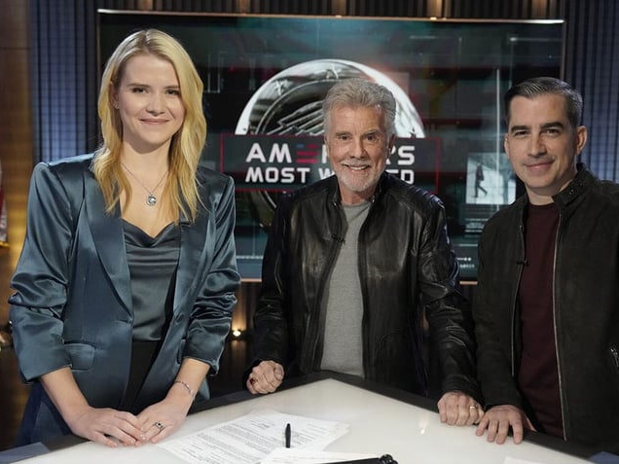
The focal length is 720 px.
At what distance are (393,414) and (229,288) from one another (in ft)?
1.74

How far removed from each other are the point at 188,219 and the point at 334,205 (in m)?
0.56

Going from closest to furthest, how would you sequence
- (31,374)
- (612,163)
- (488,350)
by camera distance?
(31,374) < (488,350) < (612,163)

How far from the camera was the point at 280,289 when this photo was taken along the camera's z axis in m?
2.19

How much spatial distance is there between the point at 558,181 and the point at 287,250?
0.83 meters

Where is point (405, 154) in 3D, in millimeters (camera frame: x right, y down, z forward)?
(742, -602, 5537)

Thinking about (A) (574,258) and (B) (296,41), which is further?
(B) (296,41)

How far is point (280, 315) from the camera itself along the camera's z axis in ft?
7.12

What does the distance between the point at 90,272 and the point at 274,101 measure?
400 centimetres

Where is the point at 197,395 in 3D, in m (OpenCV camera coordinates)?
(-0.29, 0.42, 1.84)

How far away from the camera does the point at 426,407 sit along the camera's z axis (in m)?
1.66

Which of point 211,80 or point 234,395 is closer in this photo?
point 234,395

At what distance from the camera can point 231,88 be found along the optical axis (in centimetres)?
551

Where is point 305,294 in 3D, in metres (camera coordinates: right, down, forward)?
(-0.01, 0.19, 2.14)

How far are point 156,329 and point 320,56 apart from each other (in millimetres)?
4086

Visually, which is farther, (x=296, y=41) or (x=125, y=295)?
(x=296, y=41)

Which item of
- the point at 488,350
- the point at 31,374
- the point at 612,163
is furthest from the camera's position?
the point at 612,163

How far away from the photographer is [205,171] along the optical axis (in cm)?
188

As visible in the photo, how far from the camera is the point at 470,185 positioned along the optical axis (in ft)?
18.4

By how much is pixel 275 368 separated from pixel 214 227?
1.30ft

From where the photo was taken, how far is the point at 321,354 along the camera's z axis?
83.3 inches

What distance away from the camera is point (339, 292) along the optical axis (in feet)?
6.99

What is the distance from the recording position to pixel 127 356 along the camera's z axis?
1.69 meters
